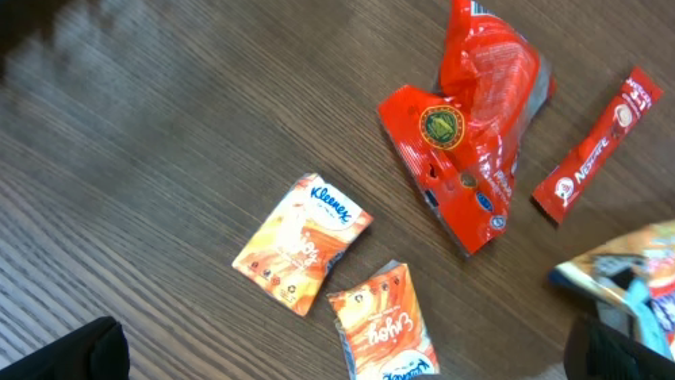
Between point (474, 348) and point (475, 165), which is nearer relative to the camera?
point (475, 165)

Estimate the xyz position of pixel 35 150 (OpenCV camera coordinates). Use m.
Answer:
(-0.175, -0.023, 0.256)

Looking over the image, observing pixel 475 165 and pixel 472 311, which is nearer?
pixel 475 165

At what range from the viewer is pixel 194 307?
26.7 cm

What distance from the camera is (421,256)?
0.301m

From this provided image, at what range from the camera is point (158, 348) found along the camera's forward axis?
0.260 m

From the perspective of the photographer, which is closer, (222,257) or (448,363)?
(222,257)

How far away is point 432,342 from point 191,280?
0.534 feet

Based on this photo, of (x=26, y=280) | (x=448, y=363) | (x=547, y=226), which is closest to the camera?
(x=26, y=280)

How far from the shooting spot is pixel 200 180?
275 millimetres

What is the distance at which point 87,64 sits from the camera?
26.7 cm

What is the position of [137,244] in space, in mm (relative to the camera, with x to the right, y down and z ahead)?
(-119, 32, 263)

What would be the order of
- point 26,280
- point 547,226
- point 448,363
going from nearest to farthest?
point 26,280
point 448,363
point 547,226

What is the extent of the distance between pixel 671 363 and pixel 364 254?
0.745ft

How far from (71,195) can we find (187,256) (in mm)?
75

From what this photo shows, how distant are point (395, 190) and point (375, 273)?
0.058 meters

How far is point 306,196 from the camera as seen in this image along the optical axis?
0.258 meters

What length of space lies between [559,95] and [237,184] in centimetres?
25.6

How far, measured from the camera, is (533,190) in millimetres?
326

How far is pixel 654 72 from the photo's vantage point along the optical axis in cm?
36.4

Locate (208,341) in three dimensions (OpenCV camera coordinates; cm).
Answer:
(-7.7, 9.1, 26.7)

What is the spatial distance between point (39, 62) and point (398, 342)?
26.9 cm

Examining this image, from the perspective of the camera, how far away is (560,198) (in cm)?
31.8
